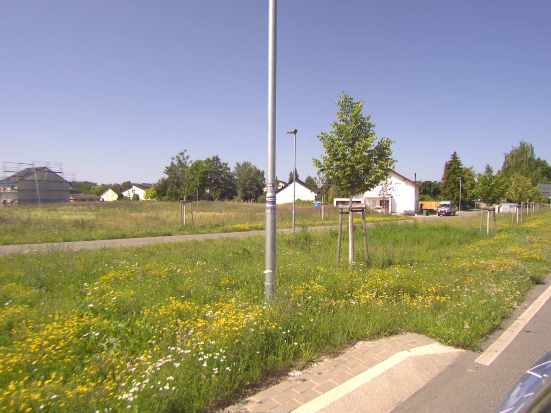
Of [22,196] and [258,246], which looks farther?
[22,196]

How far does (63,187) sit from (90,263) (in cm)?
8367

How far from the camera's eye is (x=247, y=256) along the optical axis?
10759mm

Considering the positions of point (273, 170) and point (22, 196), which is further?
point (22, 196)

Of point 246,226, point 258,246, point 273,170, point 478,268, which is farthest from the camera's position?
point 246,226

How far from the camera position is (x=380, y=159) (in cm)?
856

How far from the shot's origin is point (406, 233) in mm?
19984

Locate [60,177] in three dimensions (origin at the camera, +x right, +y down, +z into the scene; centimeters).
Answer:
(-4876, -643, 7595)

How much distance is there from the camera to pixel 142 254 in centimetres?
905

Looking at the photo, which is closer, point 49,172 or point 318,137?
point 318,137

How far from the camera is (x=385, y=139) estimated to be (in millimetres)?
8989

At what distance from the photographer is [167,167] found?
1994cm

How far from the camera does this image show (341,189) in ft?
31.0

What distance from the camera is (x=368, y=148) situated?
9.71 m

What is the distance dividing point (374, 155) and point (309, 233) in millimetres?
7104

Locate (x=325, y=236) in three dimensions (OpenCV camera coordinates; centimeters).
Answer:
(239, 138, 1637)

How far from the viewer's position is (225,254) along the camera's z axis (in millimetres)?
8895

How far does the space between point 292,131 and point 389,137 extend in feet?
28.8

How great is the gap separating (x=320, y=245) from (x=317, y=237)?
1.06m

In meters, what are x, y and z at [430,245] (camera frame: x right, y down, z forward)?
(7.18, 1.76, 16.14)

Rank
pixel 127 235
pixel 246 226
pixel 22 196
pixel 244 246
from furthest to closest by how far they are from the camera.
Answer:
1. pixel 22 196
2. pixel 246 226
3. pixel 127 235
4. pixel 244 246

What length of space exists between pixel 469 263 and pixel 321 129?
15.5 ft

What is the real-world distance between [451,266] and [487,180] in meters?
14.3
